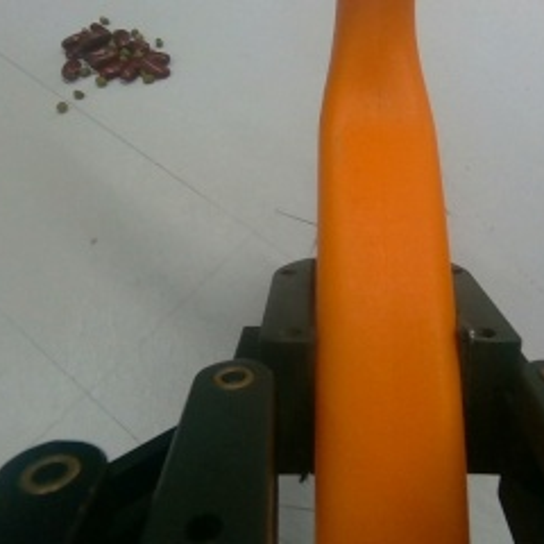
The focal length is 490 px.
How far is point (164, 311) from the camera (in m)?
0.198
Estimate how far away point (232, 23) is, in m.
0.291
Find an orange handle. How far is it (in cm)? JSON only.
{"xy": [388, 456], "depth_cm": 7.2}
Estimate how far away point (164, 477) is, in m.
0.053
